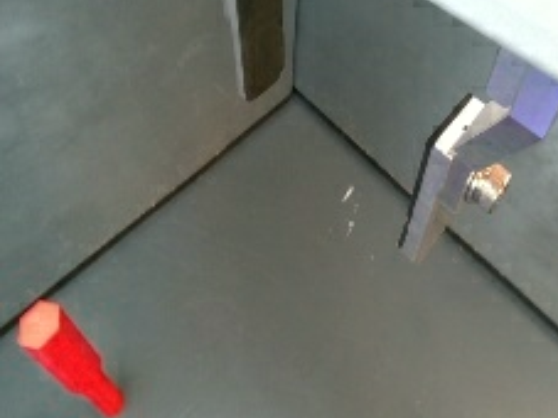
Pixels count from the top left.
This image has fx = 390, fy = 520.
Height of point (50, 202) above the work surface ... 43mm
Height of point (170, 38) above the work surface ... 78mm
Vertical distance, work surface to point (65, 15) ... 113mm
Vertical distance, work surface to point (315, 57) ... 33mm
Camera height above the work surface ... 286mm
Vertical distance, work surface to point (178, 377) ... 0mm
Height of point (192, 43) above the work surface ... 69mm
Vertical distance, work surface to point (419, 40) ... 85mm
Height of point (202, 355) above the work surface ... 0mm
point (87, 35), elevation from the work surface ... 100mm
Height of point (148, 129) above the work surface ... 44mm
